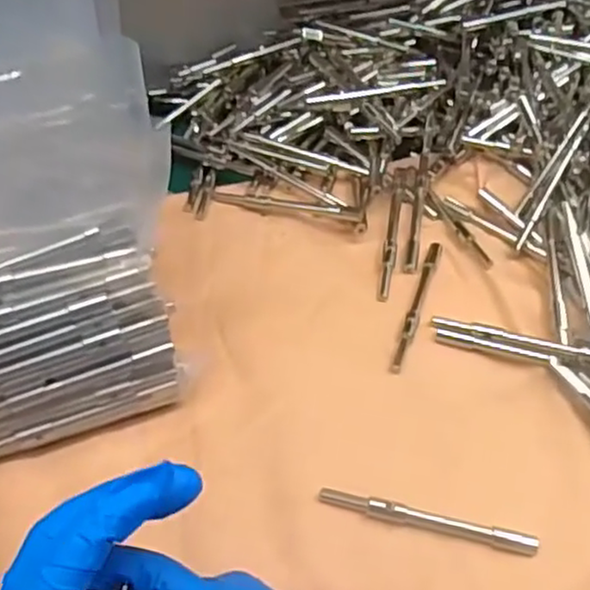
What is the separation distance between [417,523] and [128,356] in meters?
0.173

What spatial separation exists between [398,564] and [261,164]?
30.9cm

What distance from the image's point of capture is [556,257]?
0.462 m

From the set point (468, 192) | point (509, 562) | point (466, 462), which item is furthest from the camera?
point (468, 192)

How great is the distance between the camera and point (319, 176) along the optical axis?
20.57 inches

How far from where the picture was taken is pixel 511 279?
1.526 feet

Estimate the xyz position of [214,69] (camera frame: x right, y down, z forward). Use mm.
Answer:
(-65, -182, 560)

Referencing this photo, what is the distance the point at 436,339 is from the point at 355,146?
18.3 centimetres

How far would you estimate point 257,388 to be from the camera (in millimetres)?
407

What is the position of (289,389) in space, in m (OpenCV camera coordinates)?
(-0.003, 0.056, 0.407)

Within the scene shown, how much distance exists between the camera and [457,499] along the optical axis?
1.189 ft

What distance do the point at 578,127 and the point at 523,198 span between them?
0.060 meters

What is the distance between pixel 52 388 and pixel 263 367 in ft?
0.402

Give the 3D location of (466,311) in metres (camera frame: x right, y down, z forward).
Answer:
(0.112, 0.011, 0.447)

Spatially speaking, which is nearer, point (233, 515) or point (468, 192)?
point (233, 515)

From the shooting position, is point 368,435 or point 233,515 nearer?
point 233,515

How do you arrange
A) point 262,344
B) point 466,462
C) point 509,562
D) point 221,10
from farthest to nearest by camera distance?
point 221,10
point 262,344
point 466,462
point 509,562

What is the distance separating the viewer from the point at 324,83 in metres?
0.554

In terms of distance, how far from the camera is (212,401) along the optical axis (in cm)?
40.0

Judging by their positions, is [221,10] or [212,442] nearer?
[212,442]

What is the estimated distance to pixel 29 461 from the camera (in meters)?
0.369

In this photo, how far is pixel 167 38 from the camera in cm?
57.8

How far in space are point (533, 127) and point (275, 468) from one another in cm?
31.0
